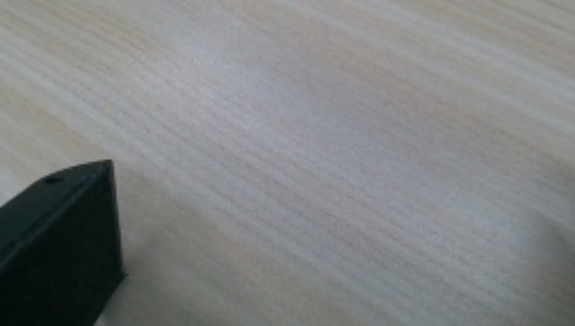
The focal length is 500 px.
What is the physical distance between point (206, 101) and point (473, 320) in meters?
0.074

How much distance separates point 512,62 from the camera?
0.119 metres

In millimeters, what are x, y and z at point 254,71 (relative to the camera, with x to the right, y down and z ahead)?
(-8, -22, 120)

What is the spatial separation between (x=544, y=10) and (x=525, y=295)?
75 mm

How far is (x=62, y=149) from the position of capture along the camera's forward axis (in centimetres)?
11.2

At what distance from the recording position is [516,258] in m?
0.099

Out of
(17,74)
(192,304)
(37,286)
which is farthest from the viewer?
(17,74)

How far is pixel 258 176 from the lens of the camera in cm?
10.8

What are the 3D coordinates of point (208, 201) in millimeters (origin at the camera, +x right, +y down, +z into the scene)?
(-17, 8, 106)

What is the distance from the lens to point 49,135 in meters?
0.114

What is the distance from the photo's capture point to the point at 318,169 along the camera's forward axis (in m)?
0.108

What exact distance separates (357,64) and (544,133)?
46 mm

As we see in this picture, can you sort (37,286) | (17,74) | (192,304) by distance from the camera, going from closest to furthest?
1. (37,286)
2. (192,304)
3. (17,74)

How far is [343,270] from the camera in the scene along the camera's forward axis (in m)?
0.099

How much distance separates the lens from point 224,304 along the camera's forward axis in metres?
0.097

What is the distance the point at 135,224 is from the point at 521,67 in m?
0.097

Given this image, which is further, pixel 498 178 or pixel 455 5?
pixel 455 5

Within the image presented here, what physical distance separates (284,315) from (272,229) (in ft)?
0.057

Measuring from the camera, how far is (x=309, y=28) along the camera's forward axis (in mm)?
125

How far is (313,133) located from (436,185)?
29 mm

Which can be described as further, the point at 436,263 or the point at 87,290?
the point at 436,263

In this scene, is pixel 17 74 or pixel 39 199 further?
pixel 17 74

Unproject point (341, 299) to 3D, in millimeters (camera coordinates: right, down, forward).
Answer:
(10, 27, 97)
